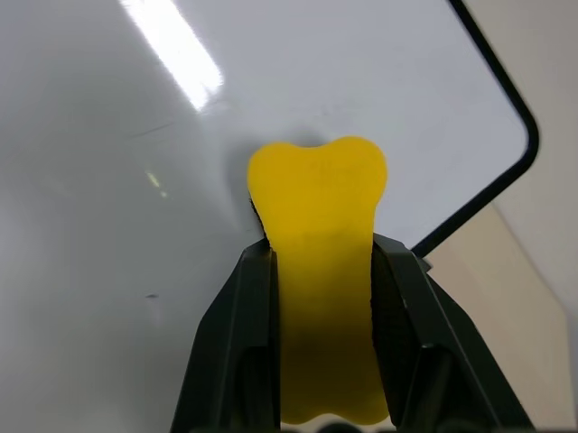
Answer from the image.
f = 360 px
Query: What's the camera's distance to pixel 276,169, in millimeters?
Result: 85
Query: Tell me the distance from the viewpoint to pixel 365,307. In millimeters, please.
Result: 84
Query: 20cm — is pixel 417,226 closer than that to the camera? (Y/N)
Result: Y.
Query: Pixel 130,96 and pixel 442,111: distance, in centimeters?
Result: 9.4
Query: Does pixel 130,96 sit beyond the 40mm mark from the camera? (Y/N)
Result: Y.
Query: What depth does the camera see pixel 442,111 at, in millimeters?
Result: 114
